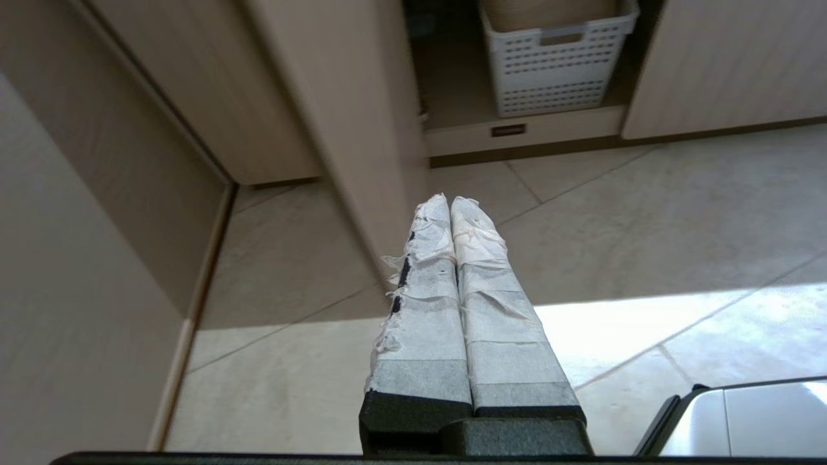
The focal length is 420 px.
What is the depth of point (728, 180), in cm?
82.9
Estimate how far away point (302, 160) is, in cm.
90.9
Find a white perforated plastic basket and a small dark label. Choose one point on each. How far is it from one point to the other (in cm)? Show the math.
White perforated plastic basket: at (552, 78), depth ≈ 83.0 cm
Small dark label: at (512, 130), depth ≈ 86.8 cm
Offset in the image plane ≈ 11.9 cm
Depth offset = 86.8 - 83.0 = 3.8 cm
Total distance = √(offset in the image plane² + depth offset²) = √(11.9² + 3.8²) = 12.5 cm
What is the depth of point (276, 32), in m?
0.239
